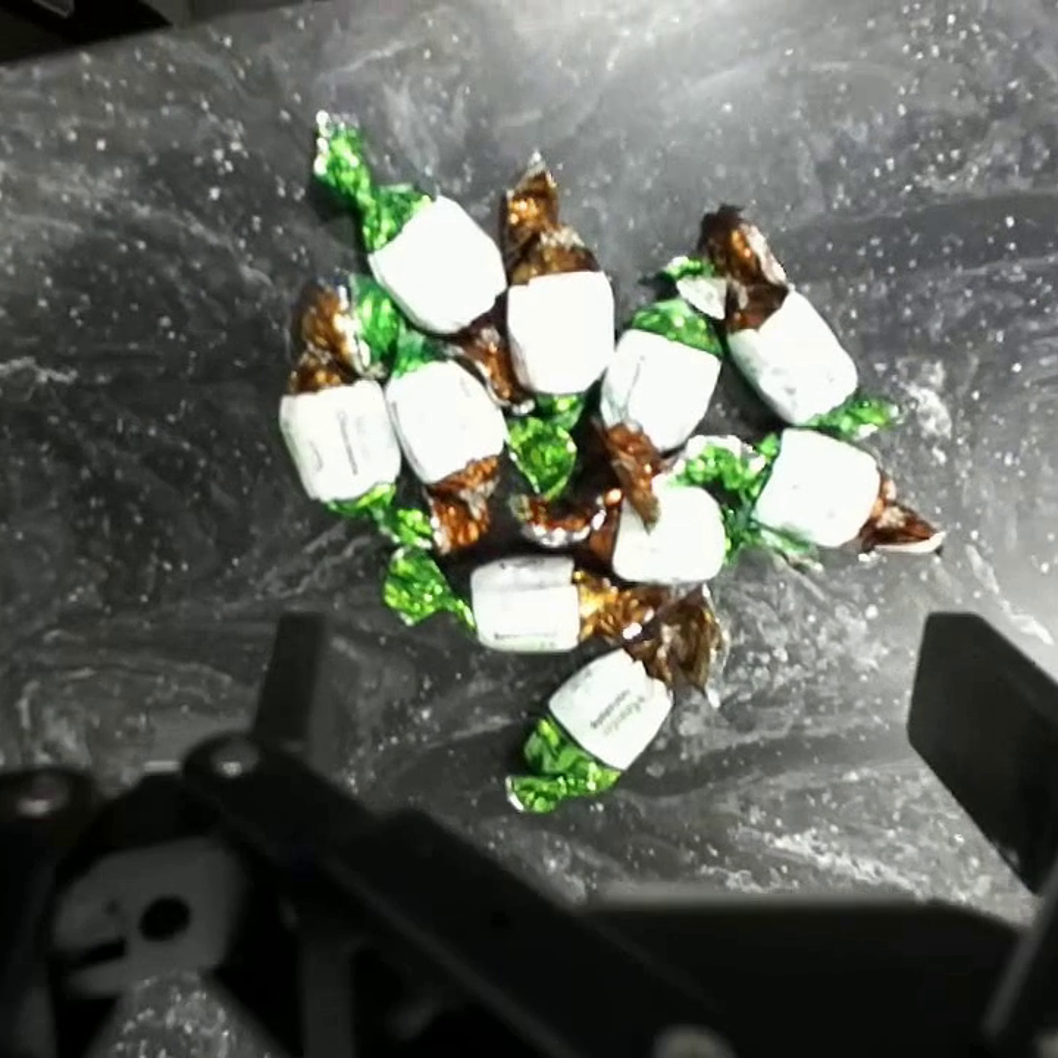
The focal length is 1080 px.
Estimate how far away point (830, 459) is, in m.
0.211
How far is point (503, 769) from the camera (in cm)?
24.3
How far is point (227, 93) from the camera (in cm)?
20.2
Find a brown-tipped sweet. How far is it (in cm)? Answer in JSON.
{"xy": [738, 252], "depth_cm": 20.1}
